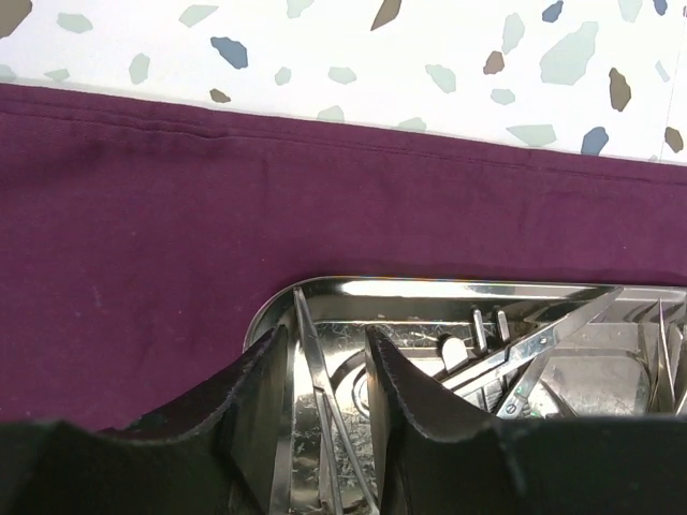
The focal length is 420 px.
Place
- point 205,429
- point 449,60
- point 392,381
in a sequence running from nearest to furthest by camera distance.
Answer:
point 205,429 → point 392,381 → point 449,60

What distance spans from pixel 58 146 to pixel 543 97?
7.88 inches

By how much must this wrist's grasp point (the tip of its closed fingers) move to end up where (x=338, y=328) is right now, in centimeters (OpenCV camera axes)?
(0.3, 0.5, 3.3)

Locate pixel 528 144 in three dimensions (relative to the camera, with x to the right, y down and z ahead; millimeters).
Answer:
(80, -53, 188)

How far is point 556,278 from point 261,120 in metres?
0.150

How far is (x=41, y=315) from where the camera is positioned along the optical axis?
162 millimetres

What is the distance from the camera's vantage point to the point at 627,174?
195mm

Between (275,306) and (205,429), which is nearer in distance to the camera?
(205,429)

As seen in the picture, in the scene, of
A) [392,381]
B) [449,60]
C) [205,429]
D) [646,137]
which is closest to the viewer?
[205,429]

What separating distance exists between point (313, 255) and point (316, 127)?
5.2 cm

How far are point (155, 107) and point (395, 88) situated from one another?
0.095 metres

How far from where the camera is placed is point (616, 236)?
19.9 cm

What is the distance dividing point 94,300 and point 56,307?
0.048ft

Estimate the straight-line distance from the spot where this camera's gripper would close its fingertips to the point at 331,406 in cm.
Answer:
5.5

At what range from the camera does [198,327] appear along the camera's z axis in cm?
17.3

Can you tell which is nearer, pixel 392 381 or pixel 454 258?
pixel 392 381

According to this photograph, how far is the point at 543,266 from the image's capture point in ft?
0.639

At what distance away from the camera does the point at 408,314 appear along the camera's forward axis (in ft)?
0.608

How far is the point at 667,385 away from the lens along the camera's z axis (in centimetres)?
21.4

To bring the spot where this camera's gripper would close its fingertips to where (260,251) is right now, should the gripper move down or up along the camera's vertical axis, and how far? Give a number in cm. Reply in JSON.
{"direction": "up", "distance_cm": 2.8}

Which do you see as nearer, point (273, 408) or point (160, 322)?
point (273, 408)

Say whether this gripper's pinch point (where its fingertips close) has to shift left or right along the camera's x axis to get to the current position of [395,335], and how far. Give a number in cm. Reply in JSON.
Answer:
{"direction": "right", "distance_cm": 2.8}

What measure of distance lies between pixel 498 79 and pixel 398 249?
3.37 inches

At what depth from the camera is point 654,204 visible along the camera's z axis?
0.655 feet

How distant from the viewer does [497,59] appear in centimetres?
17.9

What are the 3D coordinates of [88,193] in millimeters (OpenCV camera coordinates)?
(-100, -26, 159)

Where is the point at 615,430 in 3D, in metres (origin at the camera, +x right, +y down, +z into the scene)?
(0.021, 0.014, 0.033)
